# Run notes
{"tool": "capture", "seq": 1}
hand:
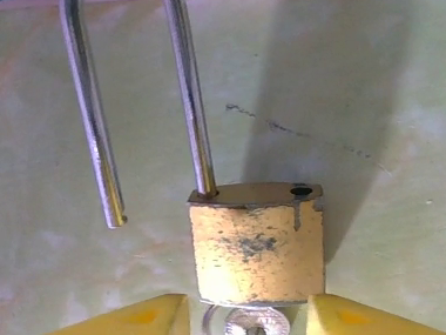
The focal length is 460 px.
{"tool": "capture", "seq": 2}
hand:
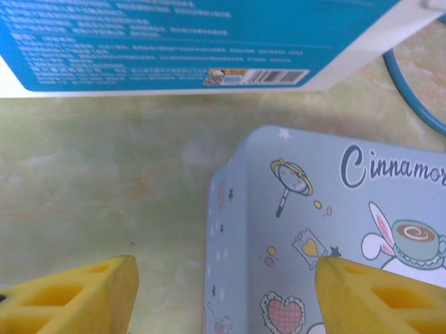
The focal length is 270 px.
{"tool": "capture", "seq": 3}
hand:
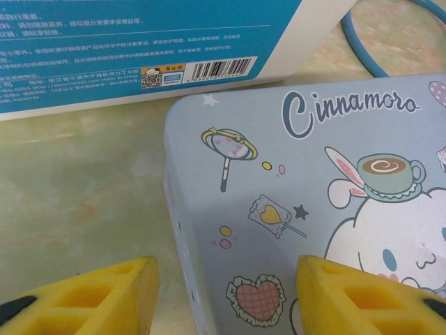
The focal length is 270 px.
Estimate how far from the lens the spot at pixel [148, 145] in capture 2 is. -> Approximately 18.2 cm.
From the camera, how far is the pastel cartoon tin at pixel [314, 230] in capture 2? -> Maybe 11.8 cm.
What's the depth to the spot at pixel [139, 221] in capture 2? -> Its depth is about 16.7 cm.
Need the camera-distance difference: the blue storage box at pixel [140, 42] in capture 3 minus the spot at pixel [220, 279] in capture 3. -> Looks like 4.3 cm.
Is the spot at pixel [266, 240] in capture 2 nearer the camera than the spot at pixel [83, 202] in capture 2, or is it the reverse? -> the spot at pixel [266, 240] in capture 2
